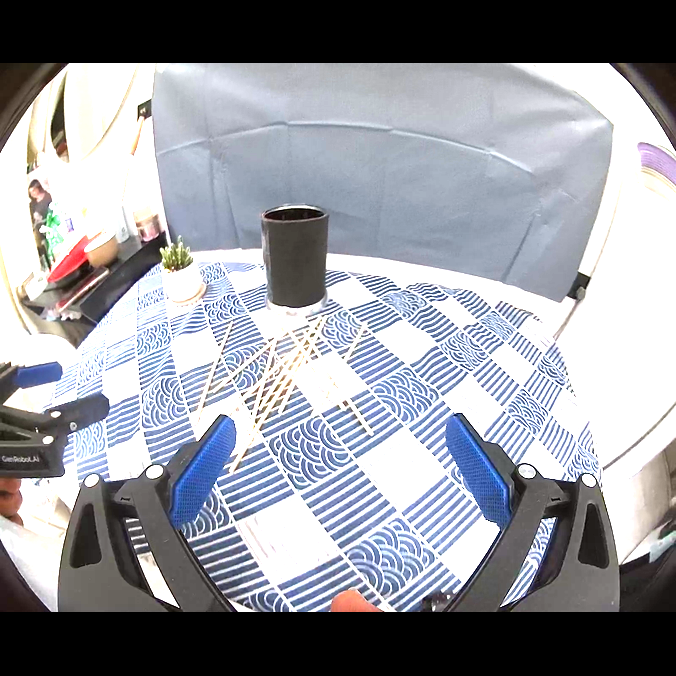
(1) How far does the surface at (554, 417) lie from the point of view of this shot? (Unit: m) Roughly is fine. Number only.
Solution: 0.30
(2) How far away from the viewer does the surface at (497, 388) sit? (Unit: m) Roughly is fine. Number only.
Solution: 0.34
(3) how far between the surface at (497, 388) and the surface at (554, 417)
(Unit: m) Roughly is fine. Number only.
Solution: 0.12
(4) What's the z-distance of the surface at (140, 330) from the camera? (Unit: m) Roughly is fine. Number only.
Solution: 0.39
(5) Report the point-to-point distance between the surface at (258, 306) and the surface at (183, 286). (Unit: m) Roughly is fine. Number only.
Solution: 0.16
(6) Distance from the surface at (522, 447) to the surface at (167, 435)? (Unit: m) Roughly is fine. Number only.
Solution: 0.47
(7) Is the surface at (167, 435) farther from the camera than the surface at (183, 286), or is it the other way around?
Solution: surface at (183, 286)
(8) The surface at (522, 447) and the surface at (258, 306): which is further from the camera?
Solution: surface at (258, 306)
